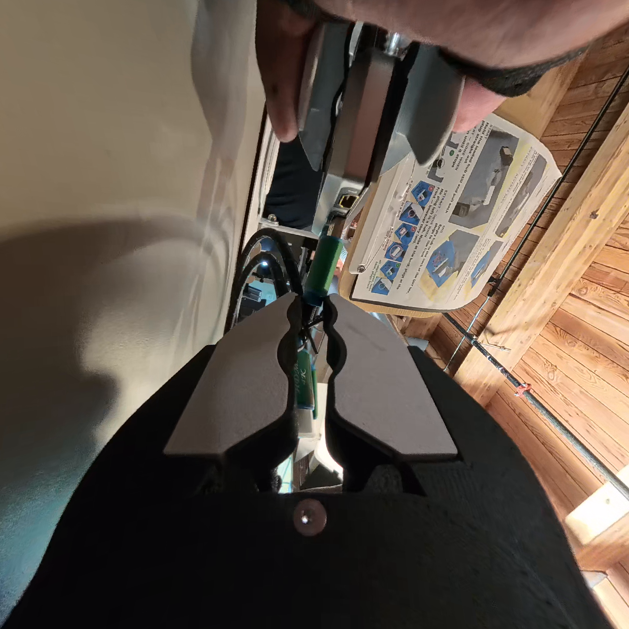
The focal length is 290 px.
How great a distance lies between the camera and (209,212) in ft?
0.43

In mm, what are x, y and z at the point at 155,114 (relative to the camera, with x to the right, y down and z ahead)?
(-34, -43, 64)

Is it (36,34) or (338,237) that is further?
(338,237)

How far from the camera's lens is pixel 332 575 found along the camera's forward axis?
4.3cm

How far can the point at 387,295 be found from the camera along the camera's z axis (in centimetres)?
47.7

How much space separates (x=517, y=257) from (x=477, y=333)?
33.42 inches

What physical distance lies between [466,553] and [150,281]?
0.303 ft

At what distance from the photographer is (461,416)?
7.2cm

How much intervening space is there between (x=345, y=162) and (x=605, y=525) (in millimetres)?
2284

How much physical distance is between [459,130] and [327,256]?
2.67 inches

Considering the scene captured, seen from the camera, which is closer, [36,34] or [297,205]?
[36,34]

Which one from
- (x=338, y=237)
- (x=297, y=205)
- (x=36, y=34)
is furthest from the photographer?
(x=297, y=205)

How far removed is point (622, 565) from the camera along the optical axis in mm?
1636

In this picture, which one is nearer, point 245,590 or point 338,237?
point 245,590

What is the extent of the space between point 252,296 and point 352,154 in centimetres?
364.4

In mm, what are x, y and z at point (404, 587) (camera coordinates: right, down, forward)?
(13, 39, 42)

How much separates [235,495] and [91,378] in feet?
0.13

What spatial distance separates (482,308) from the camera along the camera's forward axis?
304.5 cm

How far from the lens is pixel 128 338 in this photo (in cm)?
7.7

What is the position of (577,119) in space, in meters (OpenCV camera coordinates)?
(2.287, -1.702, 2.533)

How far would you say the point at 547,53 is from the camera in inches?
1.62

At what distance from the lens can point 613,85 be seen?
229.8 cm

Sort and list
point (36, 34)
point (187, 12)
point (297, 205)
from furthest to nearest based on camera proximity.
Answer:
1. point (297, 205)
2. point (187, 12)
3. point (36, 34)
